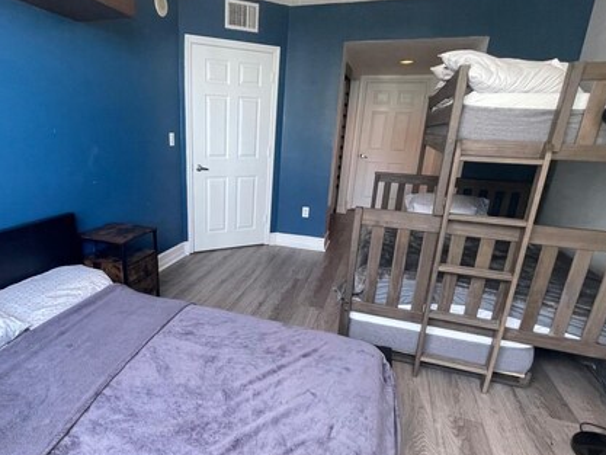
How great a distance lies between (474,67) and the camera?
6.42 ft

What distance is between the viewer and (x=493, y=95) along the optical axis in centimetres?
200

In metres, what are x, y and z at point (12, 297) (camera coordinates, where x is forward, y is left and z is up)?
(1.58, 1.37, -0.33)

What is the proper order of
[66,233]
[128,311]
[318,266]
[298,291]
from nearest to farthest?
[128,311]
[66,233]
[298,291]
[318,266]

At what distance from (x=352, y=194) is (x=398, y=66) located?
210 cm

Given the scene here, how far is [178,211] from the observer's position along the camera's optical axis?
147 inches

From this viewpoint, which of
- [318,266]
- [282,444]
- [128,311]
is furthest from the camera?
[318,266]

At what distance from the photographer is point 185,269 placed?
355 centimetres

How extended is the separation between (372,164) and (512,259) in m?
4.62

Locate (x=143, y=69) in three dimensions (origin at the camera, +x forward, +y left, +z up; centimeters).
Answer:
(299, 130, 126)

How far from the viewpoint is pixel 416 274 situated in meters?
2.33

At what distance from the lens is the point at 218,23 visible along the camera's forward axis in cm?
365

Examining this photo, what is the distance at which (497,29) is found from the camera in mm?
3702

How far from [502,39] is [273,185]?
243 cm

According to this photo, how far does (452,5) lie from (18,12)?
341cm

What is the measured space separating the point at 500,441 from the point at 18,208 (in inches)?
106

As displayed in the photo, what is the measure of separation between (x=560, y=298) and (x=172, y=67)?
3.33 meters

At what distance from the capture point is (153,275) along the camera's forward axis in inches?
107

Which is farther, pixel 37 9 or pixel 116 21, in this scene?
pixel 116 21

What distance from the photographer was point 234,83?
153 inches

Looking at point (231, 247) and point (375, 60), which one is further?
point (375, 60)

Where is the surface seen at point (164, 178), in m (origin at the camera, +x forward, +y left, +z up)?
(3.42, 1.30, 0.45)
